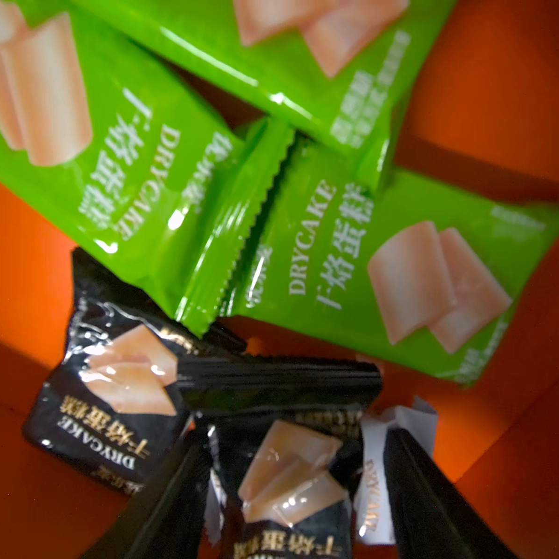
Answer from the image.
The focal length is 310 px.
- Is the black cookie located at (288, 483) left or right of the gripper, and by how much (mm)?
- Right: 1 mm
